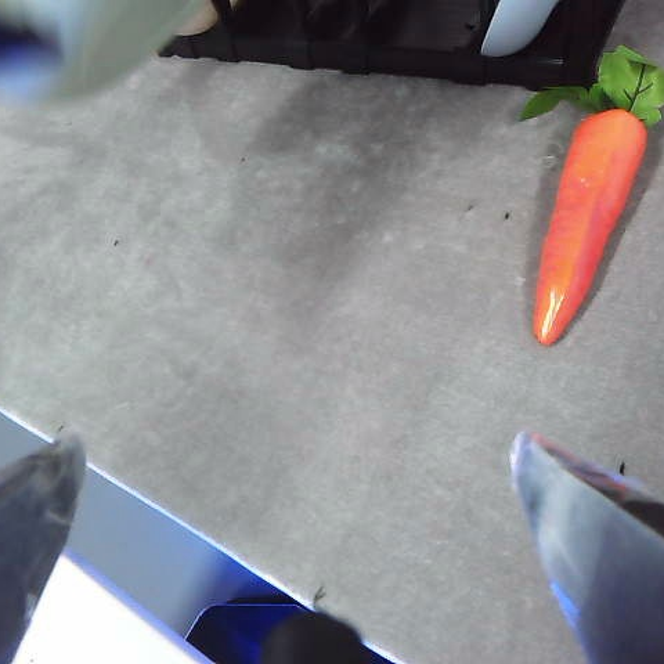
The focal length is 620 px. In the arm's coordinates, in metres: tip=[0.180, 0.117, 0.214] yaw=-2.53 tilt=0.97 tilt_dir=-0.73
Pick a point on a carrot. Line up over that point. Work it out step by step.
Carrot: pixel (607, 144)
Where the gripper would land: (433, 605)
Offset right in the image ≈ 0.125 m
Offset up in the image ≈ 0.221 m
Image right, in the arm's axes = (cos(yaw), sin(yaw)) = (cos(-2.53), sin(-2.53)) = (-0.819, -0.574)
Image up, in the arm's axes = (-sin(yaw), cos(yaw)) = (0.574, -0.819)
Move = offset right × image right + offset up × image up = 0.125 × (-0.819, -0.574) + 0.221 × (0.574, -0.819) = (0.024, -0.253) m
Goal = tip + move = (0.180, 0.117) + (0.024, -0.253) = (0.204, -0.136) m
Length of the move = √(0.024² + (-0.253)²) = 0.254 m
Lined up to begin with (within 0.02 m)? 0.254 ≥ 0.02, so no
